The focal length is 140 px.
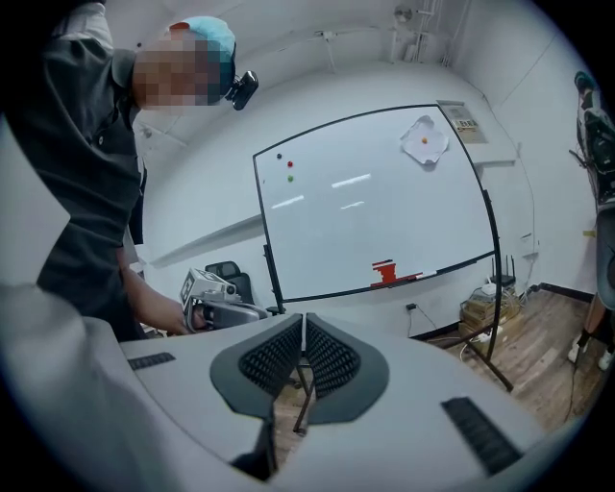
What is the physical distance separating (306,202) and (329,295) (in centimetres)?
48.5

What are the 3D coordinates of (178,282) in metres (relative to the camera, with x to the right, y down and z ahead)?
(-2.022, 0.583, 1.780)

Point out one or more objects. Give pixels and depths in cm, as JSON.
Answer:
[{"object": "board", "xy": [376, 202], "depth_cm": 63.3}, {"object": "red eraser", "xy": [384, 271], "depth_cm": 62.1}]

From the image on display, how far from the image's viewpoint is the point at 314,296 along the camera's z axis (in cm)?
71.8

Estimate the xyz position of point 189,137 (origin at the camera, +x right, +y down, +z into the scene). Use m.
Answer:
(-1.804, -1.624, 1.542)

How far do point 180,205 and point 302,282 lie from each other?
2.137 metres

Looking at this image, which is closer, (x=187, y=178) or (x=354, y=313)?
(x=354, y=313)

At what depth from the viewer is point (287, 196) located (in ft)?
2.478

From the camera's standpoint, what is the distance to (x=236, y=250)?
145.2cm

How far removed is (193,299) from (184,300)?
2.7 centimetres

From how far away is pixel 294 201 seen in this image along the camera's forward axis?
745mm

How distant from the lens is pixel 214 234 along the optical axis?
1.482 metres

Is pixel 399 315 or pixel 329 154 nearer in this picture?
pixel 329 154

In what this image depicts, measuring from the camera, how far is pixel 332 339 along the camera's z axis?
0.080 metres

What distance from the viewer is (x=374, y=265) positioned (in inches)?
25.05

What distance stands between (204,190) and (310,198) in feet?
5.102

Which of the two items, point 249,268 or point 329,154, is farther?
point 249,268

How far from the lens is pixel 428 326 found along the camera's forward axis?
40.13 inches
